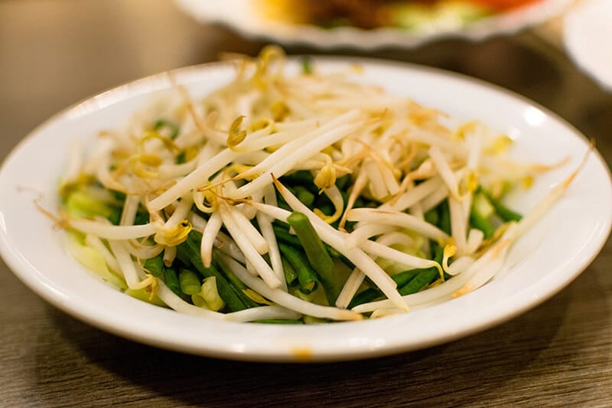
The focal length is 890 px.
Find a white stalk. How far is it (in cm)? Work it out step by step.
Pixel: (289, 298)
Endpoints: (222, 256), (361, 318)
Size in pixels = sqrt((361 - 222)^2 + (318 - 256)^2) = 152 px
Physical size: about 4.9 cm
Depth = focal length * physical size / size in pixels = 890 * 4.9 / 152 = 28.7 cm
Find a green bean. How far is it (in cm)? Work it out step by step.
Pixel: (317, 255)
Endpoints: (294, 211), (335, 302)
Size in pixels = sqrt((335 - 294)^2 + (302 - 211)^2) = 100 px
Physical size: about 3.1 cm
Depth = focal length * physical size / size in pixels = 890 * 3.1 / 100 = 27.6 cm
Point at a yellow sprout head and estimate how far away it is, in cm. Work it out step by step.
Pixel: (174, 234)
Endpoints: (155, 241), (190, 226)
Size in pixels = sqrt((190 - 155)^2 + (241 - 226)^2) = 38 px
Physical size: about 1.2 cm
Depth = focal length * physical size / size in pixels = 890 * 1.2 / 38 = 28.1 cm
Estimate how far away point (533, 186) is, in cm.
33.8
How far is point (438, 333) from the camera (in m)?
0.247
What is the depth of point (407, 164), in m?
0.319
